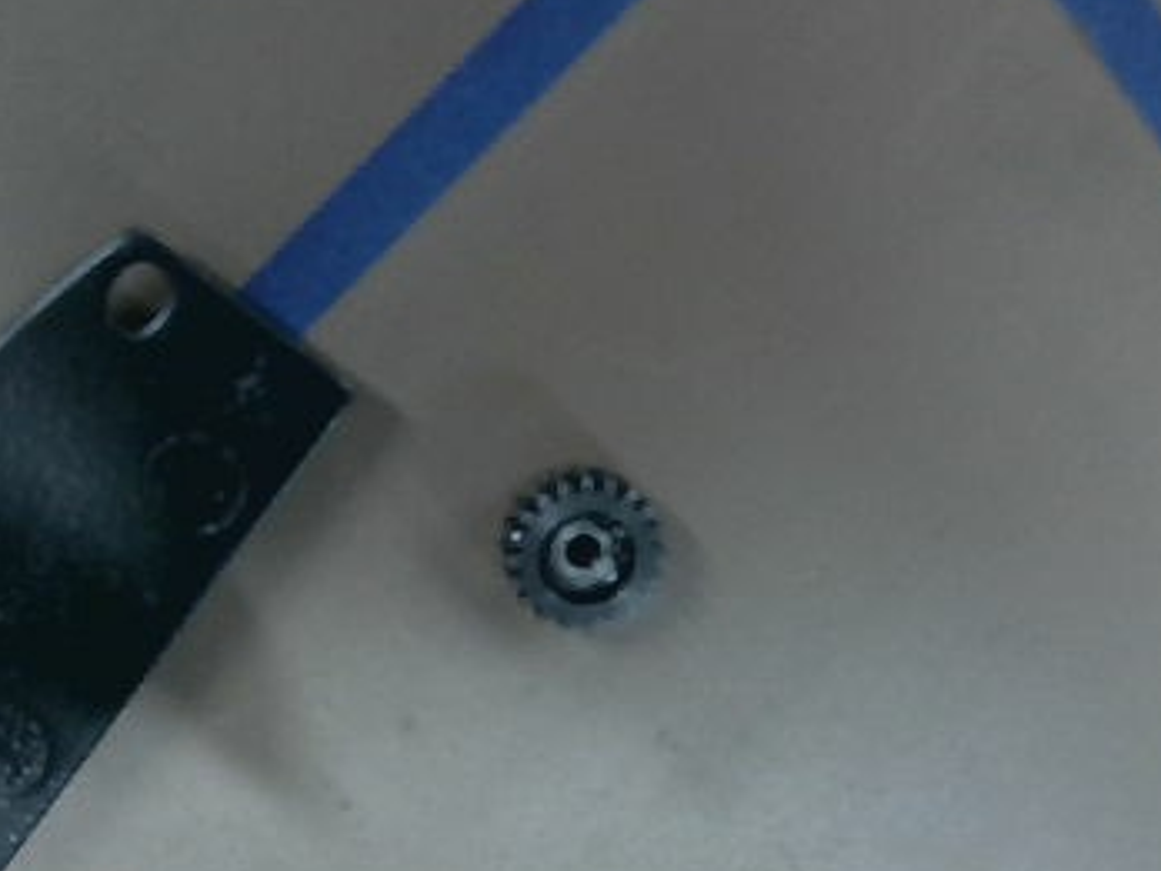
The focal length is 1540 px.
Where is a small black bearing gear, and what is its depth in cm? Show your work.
Position in the image: (578, 538)
Edge pixels: (527, 604), (640, 490)
Size in pixels = √((640 − 527)² + (604 − 490)²) = 161 px
Actual size ≈ 2.2 cm
Depth = focal length × actual size ÷ size in pixels = 1540 × 2.2 ÷ 161 = 21.0 cm
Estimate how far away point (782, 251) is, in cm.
21.2
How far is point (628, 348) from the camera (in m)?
0.214
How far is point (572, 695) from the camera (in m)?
0.228
